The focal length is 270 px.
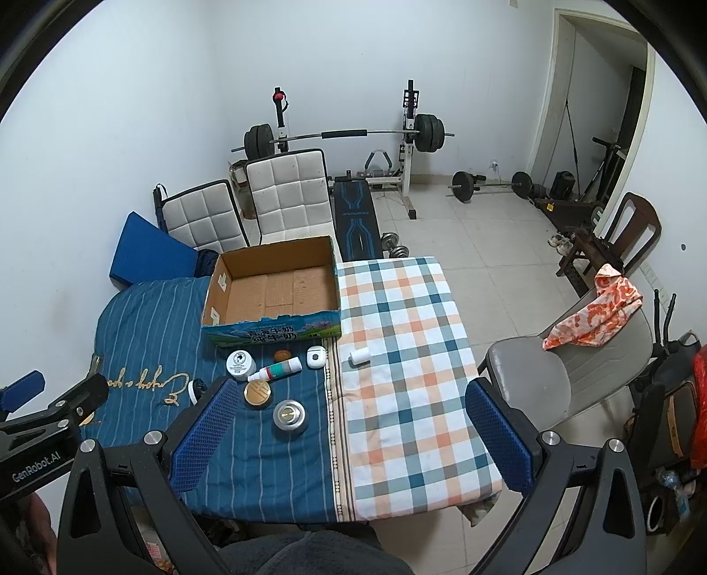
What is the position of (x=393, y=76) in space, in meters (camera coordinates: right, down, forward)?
(0.305, -1.729, 1.556)

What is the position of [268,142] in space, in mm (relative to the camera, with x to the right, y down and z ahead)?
(-616, -1131, 1655)

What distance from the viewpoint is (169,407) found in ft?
1.727

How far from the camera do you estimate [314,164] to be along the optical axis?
117.4cm

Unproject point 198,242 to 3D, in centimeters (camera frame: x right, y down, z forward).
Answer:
(-77.4, -28.2, 116.9)

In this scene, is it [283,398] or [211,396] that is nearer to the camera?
[211,396]

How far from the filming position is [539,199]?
2.235 m

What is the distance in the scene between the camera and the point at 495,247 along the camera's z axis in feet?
6.129

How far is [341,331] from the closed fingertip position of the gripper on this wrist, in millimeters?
533

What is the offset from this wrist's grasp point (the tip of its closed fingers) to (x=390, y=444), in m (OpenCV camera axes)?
(0.073, 0.261, 0.361)

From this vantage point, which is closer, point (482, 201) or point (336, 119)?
point (336, 119)

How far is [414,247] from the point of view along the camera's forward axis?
6.116 ft

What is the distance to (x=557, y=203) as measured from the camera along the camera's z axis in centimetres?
214.4

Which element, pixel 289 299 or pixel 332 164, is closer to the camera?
pixel 289 299

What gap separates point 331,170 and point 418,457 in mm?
2290

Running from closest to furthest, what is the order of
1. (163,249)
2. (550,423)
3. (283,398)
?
(283,398), (550,423), (163,249)

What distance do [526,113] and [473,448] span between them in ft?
9.303

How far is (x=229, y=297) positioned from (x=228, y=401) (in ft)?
2.312

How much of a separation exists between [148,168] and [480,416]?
4.633 ft

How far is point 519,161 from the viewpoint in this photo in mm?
2195

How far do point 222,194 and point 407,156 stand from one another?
4.993 ft

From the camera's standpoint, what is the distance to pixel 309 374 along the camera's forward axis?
593 millimetres

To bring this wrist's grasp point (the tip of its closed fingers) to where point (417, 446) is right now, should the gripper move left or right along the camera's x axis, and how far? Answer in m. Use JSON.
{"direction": "right", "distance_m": 0.130}

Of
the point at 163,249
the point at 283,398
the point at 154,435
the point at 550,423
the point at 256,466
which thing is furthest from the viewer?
the point at 163,249

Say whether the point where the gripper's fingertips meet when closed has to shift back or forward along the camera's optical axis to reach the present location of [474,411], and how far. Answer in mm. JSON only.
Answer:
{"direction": "back", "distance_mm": 27}

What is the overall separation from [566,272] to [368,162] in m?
1.914

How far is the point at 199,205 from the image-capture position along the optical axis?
1.056 meters
